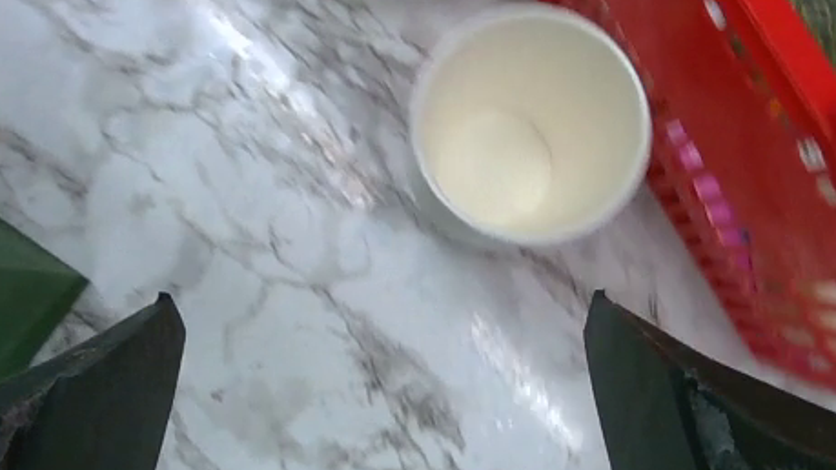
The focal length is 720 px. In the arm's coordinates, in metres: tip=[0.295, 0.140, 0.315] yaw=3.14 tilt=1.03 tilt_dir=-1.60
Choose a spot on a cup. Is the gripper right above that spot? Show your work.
Cup: at (529, 106)
Where the gripper would land: (384, 334)
Offset right in the picture ≈ 0.068 m
Offset up in the picture ≈ 0.101 m
Picture right, in the arm's axes = (cos(yaw), sin(yaw)) = (cos(3.14), sin(3.14)) = (-1.000, 0.002)
Picture up, in the arm's axes = (-sin(yaw), cos(yaw)) = (-0.002, -1.000)
Move = offset right · picture right + offset up · picture up = 0.068 · (-1.000, 0.002) + 0.101 · (-0.002, -1.000) = (-0.068, -0.101) m
Target = tip + move = (0.295, 0.140) + (-0.068, -0.101) = (0.227, 0.039) m
Length of the move = √((-0.068)² + (-0.101)²) = 0.122 m
Lined up (within 0.02 m)? 0.122 ≥ 0.02, so no
